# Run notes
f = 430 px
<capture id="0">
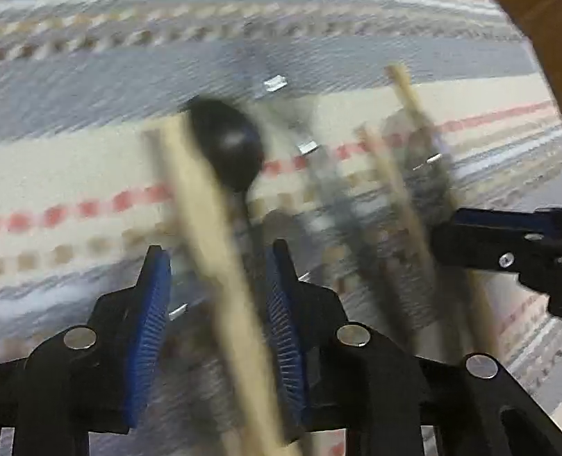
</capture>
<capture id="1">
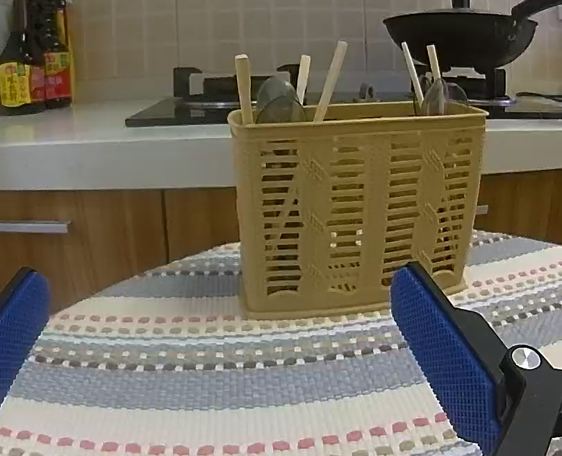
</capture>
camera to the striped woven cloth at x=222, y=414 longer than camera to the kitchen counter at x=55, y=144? No.
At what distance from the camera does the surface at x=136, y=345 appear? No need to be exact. Roughly 28 cm from the viewpoint.
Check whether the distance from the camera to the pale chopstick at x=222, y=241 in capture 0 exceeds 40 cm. No.
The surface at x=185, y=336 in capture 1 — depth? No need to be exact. It's about 30 cm away.
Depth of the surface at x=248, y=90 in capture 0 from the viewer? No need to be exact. Around 18 cm.
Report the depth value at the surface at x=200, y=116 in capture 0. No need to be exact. 16 cm or so.
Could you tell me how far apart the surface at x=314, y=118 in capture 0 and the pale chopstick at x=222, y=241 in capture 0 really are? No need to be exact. They're about 8 cm apart.
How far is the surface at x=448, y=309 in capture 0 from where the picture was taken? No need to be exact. About 21 cm.
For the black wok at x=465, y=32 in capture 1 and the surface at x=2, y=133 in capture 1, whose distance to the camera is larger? Looks like the black wok at x=465, y=32 in capture 1.
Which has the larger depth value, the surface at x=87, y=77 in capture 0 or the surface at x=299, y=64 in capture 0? The farther one is the surface at x=299, y=64 in capture 0.
